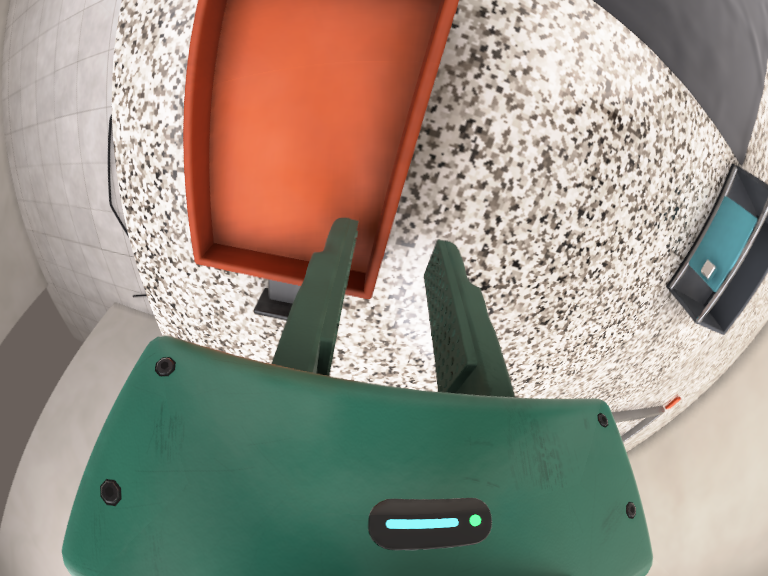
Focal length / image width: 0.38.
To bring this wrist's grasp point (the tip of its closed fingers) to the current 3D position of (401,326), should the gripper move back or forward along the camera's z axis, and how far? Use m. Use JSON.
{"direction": "forward", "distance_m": 0.083}

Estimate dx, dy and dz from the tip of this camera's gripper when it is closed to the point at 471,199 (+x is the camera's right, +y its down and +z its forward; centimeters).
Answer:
(4.7, -2.6, 1.6)

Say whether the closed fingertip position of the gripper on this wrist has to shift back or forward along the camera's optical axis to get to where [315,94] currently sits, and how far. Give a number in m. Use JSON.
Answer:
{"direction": "back", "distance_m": 0.044}

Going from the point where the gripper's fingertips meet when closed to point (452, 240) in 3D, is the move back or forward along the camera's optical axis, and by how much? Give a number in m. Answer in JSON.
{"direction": "forward", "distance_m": 0.034}

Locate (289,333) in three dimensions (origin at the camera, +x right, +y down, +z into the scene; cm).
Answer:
(-2.3, 1.1, 6.8)

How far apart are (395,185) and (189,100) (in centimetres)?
9.6

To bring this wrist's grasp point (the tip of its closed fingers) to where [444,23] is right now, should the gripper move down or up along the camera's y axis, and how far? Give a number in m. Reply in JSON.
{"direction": "up", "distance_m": 0.065}

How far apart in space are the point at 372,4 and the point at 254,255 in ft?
0.441

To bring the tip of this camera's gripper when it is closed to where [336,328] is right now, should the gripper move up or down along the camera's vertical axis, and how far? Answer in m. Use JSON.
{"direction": "down", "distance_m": 0.037}

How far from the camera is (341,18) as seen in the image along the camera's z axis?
7.9cm

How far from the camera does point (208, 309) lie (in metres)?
0.222

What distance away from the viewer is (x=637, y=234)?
0.164 m

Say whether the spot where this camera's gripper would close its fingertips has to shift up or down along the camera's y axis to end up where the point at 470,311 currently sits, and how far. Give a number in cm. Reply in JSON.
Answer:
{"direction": "down", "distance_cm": 3.3}

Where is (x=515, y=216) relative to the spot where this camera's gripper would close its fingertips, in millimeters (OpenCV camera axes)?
(78, -19, 21)

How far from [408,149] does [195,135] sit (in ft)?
0.305

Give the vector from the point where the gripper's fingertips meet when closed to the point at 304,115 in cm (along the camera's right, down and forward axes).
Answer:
(-3.9, -4.8, -3.8)

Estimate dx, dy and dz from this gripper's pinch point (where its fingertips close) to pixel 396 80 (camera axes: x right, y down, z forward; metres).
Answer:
(0.001, -0.059, -0.047)

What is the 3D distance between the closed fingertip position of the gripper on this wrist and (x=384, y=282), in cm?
6.0

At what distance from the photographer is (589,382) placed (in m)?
0.292

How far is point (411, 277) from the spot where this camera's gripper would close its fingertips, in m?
0.058
